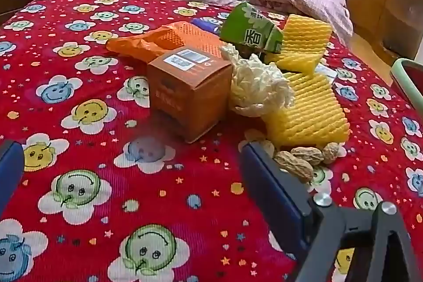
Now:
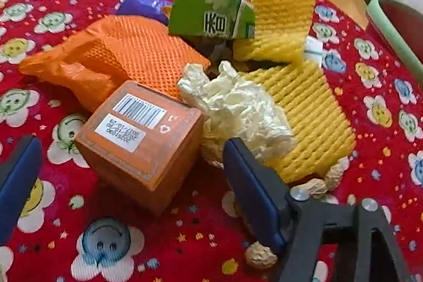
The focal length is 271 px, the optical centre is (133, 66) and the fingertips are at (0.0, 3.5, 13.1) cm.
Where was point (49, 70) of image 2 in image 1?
[130, 44]
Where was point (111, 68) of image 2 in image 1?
[176, 46]
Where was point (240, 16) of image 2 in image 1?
[272, 36]
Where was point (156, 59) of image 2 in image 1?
[209, 47]
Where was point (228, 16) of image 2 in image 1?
[263, 34]
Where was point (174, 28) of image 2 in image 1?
[224, 36]
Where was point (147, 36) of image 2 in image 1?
[204, 36]
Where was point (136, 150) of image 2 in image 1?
[188, 70]
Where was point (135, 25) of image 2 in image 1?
[197, 29]
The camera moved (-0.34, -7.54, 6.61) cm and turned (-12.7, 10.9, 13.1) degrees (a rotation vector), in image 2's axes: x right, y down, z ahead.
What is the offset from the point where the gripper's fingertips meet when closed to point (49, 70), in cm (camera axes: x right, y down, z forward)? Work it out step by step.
In image 1: (130, 44)
Lens distortion: small
With the camera's turn undone = (130, 44) rotated by (12.7, -10.9, -13.1) degrees = (64, -12)
Parallax in y = -12 − 70 = -82 px
Pixels from centre = -12 − 66 = -78 px
Depth = (focal length × move down − pixels from centre × move ahead) ÷ parallax = (271 × (-7.54) − (-78) × 6.61) ÷ (-82) = (-2043.34 − (-515.58)) ÷ (-82) = -1527.76 ÷ (-82) = 18.6 cm
Right of the camera ≈ -5.9 cm
Down from the camera ≈ 0.3 cm
From the fingertips = (right, down, depth) − fingertips = (-5.9, 0.3, 18.6) − (0.0, 3.5, 13.1) = (-5.9, -3.2, 5.5) cm
Is that point where the fingertips would close? no
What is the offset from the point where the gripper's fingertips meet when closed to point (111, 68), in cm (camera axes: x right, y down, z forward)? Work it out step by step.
In image 1: (176, 46)
Lens distortion: small
With the camera's turn undone = (176, 46) rotated by (12.7, -10.9, -13.1) degrees = (112, -19)
Parallax in y = -19 − 68 = -87 px
Pixels from centre = -19 − 66 = -85 px
Depth = (focal length × move down − pixels from centre × move ahead) ÷ parallax = (271 × (-7.54) − (-85) × 6.61) ÷ (-87) = (-2043.34 − (-561.85)) ÷ (-87) = -1481.49 ÷ (-87) = 17.0 cm
Right of the camera = (x − centre x) × depth ÷ focal length = (111 − 133) × 17.0 ÷ 271 = -1.4 cm
Down from the camera = (y − centre y) × depth ÷ focal length = (68 − 66) × 17.0 ÷ 271 = 0.1 cm
From the fingertips = (right, down, depth) − fingertips = (-1.4, 0.1, 17.0) − (0.0, 3.5, 13.1) = (-1.4, -3.4, 3.9) cm
Is that point where the fingertips would close? no
